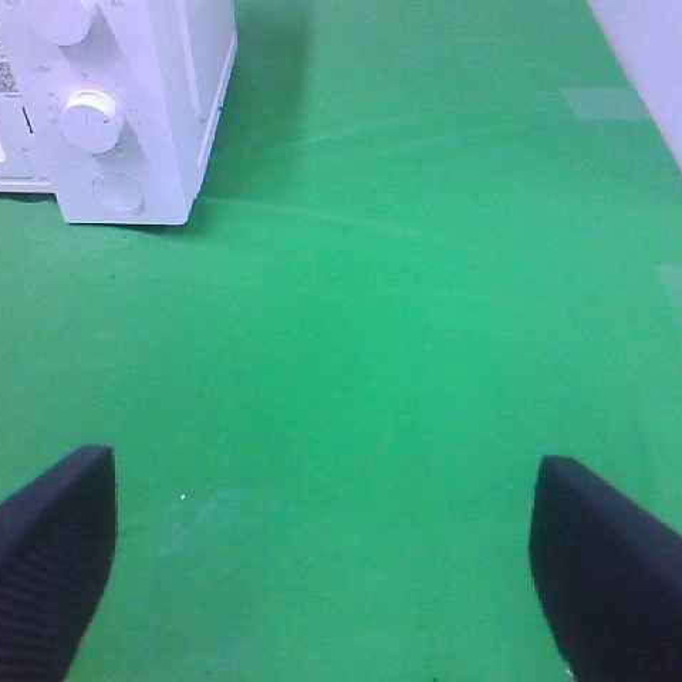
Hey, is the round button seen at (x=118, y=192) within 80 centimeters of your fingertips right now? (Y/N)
Y
